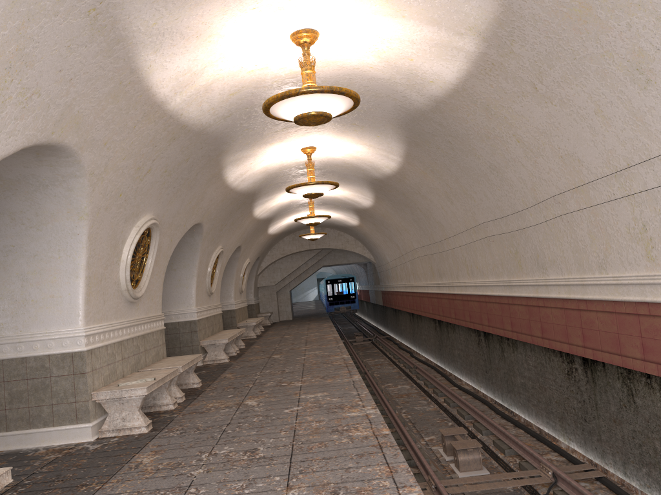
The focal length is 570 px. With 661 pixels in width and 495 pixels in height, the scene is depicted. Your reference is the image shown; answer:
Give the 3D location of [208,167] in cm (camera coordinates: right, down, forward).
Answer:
(-190, -126, 896)

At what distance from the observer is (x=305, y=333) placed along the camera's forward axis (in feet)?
59.0

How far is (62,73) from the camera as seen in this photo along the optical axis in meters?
4.32

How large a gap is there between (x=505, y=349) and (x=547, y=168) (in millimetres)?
4243

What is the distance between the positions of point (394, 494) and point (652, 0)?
3625mm

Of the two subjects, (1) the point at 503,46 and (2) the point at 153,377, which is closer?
(1) the point at 503,46

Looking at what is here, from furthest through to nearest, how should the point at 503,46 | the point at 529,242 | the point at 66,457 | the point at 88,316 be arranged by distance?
1. the point at 529,242
2. the point at 88,316
3. the point at 66,457
4. the point at 503,46

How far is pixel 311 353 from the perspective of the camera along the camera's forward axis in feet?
40.5

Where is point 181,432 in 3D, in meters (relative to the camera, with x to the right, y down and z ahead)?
(-1.60, 1.99, 6.17)

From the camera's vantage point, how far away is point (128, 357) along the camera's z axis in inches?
301

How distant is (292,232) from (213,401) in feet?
55.9

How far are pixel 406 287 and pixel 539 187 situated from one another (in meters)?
11.9

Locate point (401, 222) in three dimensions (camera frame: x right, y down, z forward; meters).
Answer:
(1.87, -0.66, 15.11)

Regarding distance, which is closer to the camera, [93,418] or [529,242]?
[93,418]

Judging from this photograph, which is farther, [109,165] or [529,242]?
[529,242]

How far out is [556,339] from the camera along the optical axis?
7.34 metres

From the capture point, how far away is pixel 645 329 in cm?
534

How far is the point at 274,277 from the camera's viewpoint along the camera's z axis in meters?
25.8

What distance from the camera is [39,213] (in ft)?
19.5

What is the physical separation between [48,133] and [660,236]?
5188mm

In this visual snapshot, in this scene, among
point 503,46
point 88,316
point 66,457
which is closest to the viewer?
point 503,46

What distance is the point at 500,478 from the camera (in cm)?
642

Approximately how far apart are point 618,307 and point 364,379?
9247mm
